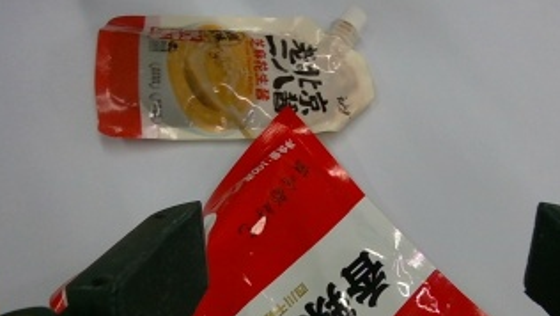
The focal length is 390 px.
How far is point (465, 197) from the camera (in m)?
0.243
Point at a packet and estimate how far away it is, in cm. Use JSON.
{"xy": [201, 75], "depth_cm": 21.8}
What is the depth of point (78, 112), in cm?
21.5
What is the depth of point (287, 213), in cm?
19.2
